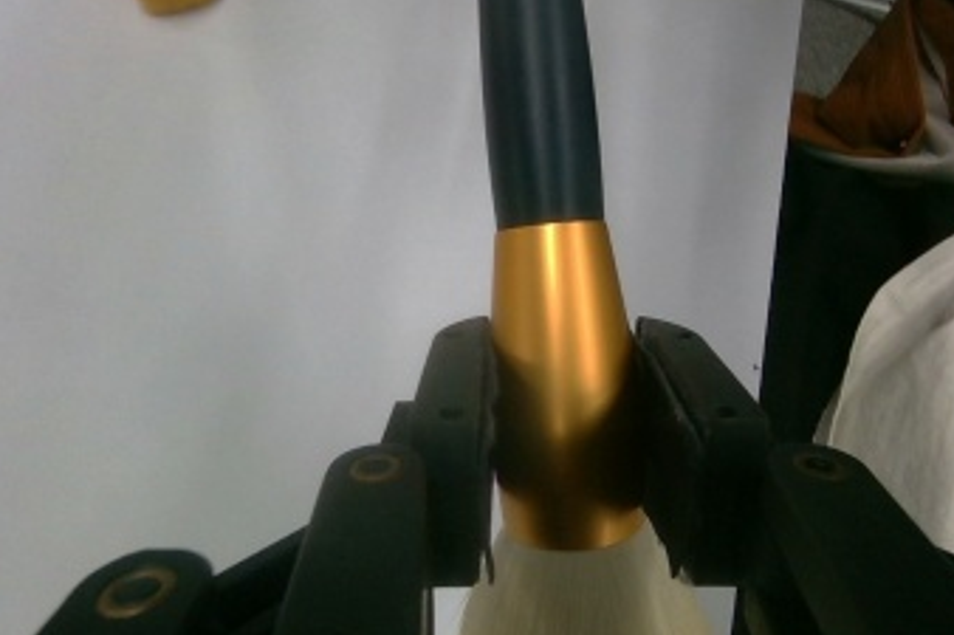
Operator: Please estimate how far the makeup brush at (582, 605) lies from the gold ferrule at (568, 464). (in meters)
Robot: 0.018 m
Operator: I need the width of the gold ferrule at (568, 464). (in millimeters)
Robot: 17 mm
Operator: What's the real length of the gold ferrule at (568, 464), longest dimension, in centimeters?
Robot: 4.2 cm
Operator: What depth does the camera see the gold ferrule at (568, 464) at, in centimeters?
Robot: 7.7 cm
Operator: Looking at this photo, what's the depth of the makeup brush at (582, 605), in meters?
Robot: 0.077 m
